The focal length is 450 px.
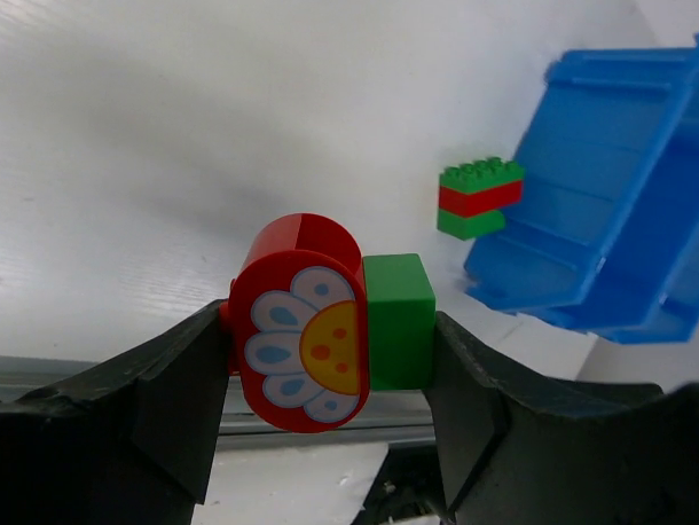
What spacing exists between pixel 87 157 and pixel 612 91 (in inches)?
14.05

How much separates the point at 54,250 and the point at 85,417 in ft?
0.662

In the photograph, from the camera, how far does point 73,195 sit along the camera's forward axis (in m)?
0.224

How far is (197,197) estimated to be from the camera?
0.848 ft

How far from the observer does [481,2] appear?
317 mm

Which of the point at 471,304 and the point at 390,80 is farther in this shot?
the point at 471,304

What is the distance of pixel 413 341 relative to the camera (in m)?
0.130

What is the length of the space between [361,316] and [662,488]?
0.291ft

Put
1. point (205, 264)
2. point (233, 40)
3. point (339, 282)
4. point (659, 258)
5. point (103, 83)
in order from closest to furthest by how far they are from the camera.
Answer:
point (339, 282) < point (103, 83) < point (233, 40) < point (205, 264) < point (659, 258)

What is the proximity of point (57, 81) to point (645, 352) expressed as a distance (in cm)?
73.6

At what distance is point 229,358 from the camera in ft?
0.457

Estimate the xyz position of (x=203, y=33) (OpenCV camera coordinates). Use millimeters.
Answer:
(-75, -117, 229)

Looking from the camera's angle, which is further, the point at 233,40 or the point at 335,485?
the point at 335,485

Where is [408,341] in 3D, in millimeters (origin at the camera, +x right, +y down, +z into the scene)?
(17, 23, 130)

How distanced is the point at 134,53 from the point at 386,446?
0.392m

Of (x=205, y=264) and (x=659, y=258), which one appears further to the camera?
(x=659, y=258)

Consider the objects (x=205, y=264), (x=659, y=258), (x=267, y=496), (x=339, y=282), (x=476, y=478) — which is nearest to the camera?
(x=476, y=478)

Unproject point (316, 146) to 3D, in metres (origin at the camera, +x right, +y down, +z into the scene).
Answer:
(-0.021, -0.074, 0.288)

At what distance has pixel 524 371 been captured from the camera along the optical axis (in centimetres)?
9.0

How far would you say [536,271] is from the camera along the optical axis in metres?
0.350

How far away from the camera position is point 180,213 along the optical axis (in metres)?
0.257

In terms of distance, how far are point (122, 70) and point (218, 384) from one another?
0.171 meters

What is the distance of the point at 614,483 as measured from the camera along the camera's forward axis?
4.9 cm
